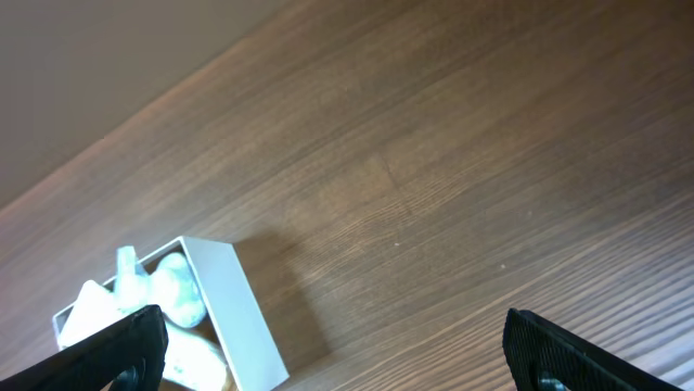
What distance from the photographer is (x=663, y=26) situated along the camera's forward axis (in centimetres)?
40.9

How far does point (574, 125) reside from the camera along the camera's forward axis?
40.8 centimetres

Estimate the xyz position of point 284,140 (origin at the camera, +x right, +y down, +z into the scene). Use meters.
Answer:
(-0.083, -0.075, 0.494)

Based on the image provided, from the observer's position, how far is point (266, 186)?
0.485 m

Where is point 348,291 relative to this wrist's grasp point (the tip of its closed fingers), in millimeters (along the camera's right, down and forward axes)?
(6, 83, 331)

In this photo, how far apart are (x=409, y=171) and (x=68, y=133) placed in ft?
1.714

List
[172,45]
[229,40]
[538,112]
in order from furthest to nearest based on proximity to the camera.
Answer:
[229,40]
[172,45]
[538,112]

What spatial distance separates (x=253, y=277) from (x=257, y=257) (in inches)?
1.01

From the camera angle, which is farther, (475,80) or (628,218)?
(475,80)

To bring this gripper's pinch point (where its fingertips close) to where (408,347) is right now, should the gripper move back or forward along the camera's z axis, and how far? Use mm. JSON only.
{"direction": "forward", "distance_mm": 301}

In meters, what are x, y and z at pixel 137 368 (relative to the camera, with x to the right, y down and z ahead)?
(-0.048, 0.040, 0.080)

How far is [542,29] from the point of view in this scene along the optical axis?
1.453 ft

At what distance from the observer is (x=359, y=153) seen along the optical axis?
0.463 m

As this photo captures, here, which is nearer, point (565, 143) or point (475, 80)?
point (565, 143)

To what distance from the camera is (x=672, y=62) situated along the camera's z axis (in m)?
0.398

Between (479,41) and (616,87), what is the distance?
16.7cm

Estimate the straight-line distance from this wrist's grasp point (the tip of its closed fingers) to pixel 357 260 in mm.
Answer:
340

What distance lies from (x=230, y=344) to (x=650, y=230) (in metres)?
0.448

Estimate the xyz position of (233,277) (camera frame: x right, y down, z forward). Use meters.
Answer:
(-0.136, 0.102, 0.433)

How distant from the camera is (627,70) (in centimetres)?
40.8

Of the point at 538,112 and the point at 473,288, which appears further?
the point at 538,112

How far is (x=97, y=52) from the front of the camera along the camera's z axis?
462mm

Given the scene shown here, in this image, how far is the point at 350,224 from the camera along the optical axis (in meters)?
0.444

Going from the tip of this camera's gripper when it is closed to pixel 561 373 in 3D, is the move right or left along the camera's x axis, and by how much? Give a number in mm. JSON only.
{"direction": "right", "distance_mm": 47}

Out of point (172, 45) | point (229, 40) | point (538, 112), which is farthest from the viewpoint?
point (229, 40)

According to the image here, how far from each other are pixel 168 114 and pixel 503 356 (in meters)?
0.569

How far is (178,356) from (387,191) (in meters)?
0.301
